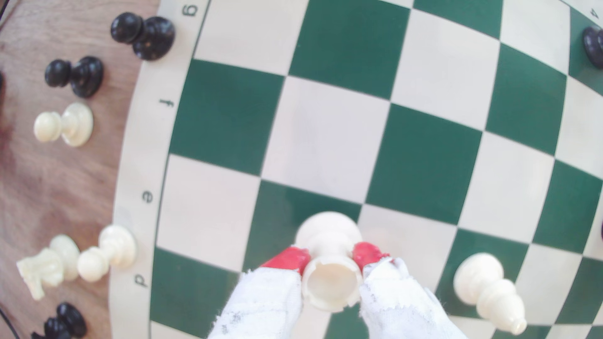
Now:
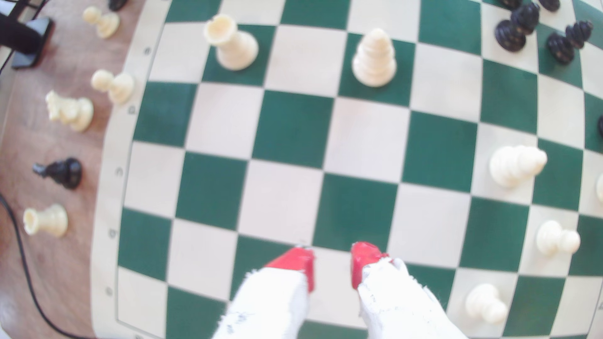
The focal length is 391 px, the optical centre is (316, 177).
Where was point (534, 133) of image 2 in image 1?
[590, 324]
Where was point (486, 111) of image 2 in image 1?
[562, 314]
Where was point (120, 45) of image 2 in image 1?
[101, 168]
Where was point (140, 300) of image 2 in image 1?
out of view
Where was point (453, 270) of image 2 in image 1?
out of view
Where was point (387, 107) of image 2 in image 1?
[476, 323]
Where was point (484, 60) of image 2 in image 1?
[582, 260]
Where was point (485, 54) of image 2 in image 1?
[585, 253]
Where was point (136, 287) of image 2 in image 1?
out of view
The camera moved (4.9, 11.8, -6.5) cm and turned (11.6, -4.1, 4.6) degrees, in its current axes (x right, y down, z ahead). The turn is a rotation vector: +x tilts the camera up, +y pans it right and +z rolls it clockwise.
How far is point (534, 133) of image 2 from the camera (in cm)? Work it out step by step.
Same point in image 1: (590, 324)
Lens distortion: too large to triangulate
Estimated depth ≈ 17.7 cm
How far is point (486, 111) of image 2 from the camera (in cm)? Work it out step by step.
Same point in image 1: (562, 314)
Lens distortion: too large to triangulate
Estimated depth ≈ 18.1 cm
